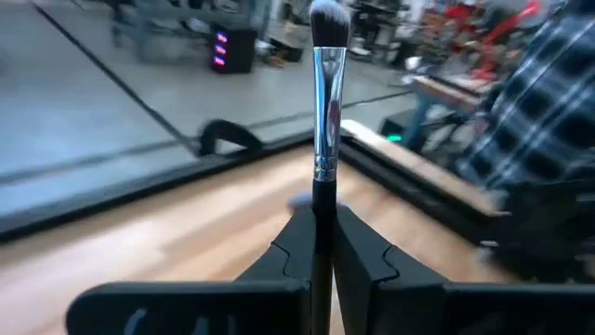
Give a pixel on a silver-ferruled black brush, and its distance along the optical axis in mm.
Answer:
(327, 98), 90 mm

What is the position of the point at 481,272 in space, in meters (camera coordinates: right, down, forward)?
(0.228, 0.128, 0.375)

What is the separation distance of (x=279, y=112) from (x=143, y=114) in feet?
3.544

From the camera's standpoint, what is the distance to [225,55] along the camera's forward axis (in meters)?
2.979

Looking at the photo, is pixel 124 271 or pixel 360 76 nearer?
pixel 124 271

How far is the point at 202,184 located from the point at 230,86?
266.1 centimetres

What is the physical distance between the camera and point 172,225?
31.0cm

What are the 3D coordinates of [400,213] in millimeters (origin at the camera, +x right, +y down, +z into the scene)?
(145, 62, 435)

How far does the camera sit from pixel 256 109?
8.413ft

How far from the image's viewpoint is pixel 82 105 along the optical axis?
1911mm

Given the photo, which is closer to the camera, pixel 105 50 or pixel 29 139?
pixel 29 139

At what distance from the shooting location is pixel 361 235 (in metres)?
0.081

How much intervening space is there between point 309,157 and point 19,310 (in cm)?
37.8

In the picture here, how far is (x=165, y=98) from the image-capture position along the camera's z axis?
7.552 ft

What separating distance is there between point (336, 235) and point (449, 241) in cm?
38.5

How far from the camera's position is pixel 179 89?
2477 mm

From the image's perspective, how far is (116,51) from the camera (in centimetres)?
279.4

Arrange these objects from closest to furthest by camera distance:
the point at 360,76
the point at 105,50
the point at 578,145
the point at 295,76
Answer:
the point at 578,145, the point at 105,50, the point at 295,76, the point at 360,76
